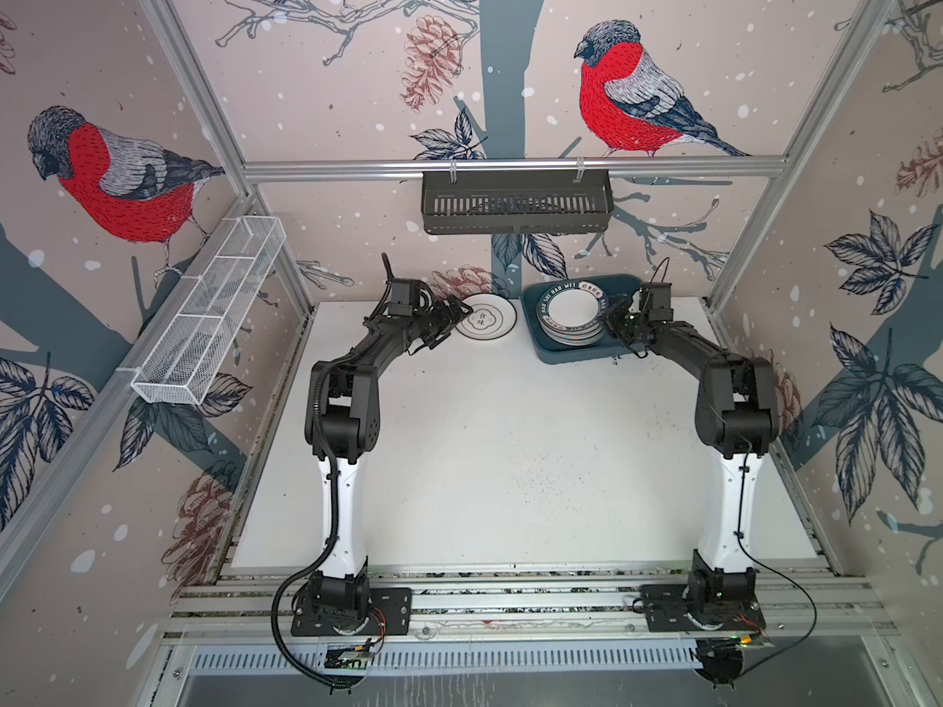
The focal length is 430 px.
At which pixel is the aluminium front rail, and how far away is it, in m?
(452, 605), 0.756 m
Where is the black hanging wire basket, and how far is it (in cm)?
(488, 202), 107.5 cm
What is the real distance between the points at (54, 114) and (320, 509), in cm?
64.3
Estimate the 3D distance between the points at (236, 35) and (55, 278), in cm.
52.8
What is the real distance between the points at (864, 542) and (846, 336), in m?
0.388
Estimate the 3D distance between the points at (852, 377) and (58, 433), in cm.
125.3
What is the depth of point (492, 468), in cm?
91.7
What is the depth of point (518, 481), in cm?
89.4
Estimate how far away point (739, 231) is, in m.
1.087
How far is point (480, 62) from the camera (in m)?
0.816
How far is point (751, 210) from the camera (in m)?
1.039
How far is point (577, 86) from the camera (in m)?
0.852
